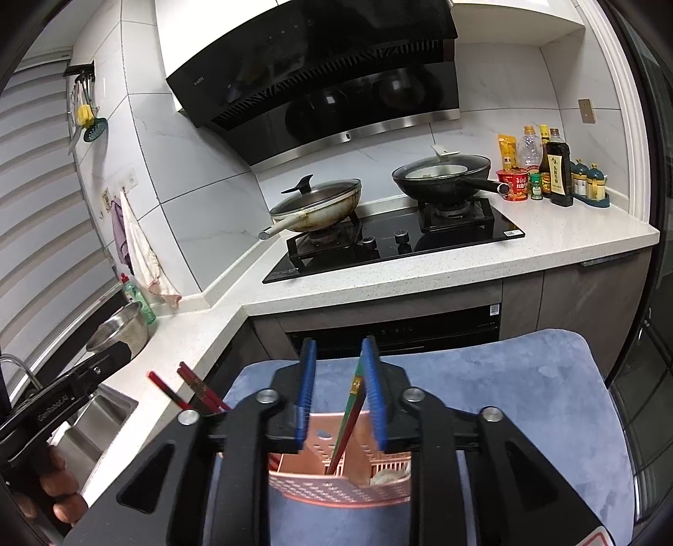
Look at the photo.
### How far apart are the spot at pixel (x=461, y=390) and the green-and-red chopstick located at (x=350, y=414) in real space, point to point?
9.0 inches

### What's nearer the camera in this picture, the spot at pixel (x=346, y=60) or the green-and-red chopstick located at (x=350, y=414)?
the green-and-red chopstick located at (x=350, y=414)

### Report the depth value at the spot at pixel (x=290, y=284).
27.8 inches

